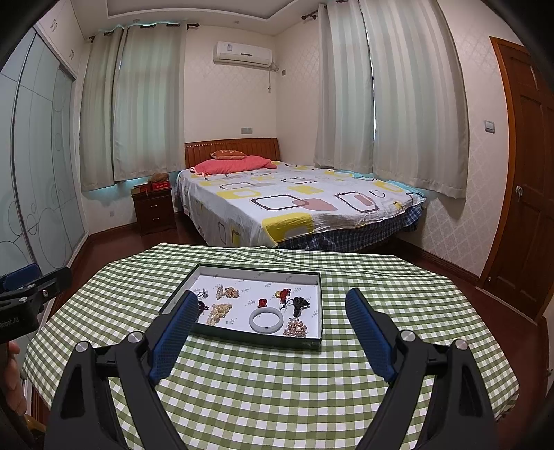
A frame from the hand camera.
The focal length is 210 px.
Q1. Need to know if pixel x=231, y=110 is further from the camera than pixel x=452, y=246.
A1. yes

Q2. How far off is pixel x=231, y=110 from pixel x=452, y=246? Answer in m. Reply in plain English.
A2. approx 2.97 meters

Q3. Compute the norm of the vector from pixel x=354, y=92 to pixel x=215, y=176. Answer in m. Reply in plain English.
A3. approx 1.62 meters

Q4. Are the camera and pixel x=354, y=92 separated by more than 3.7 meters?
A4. no

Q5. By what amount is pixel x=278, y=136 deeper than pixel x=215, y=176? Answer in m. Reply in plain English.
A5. 0.92 meters farther.

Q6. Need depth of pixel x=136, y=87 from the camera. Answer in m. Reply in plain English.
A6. Its depth is about 1.64 meters.

